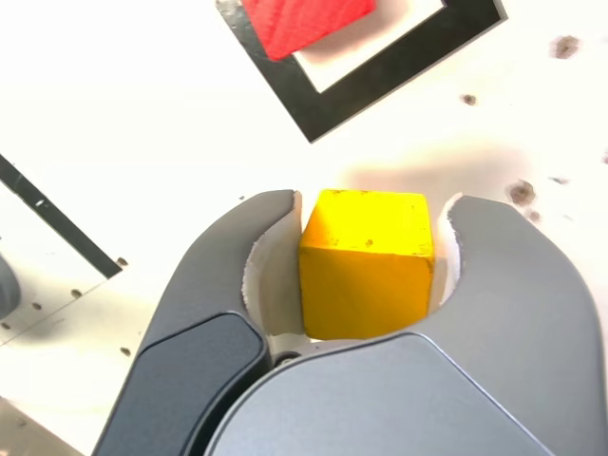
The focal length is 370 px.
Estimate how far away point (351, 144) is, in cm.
18.5
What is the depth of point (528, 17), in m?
0.144
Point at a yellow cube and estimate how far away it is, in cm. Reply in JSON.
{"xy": [368, 271], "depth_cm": 10.7}
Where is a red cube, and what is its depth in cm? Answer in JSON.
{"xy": [302, 21], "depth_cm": 12.4}
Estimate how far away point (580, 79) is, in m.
0.151
